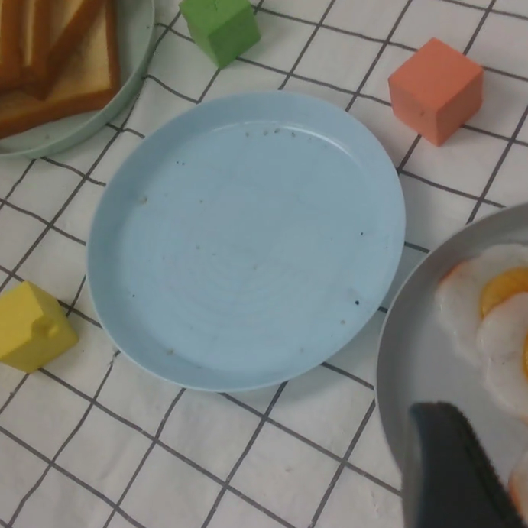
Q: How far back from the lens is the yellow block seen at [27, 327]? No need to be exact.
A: Roughly 39 cm.
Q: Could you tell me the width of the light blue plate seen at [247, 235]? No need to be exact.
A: Roughly 19 cm.
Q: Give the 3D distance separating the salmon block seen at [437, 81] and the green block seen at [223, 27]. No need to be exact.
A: Roughly 14 cm.
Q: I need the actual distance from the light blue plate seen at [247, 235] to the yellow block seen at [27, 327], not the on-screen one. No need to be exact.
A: Roughly 14 cm.
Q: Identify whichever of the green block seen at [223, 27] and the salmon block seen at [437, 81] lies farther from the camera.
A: The green block.
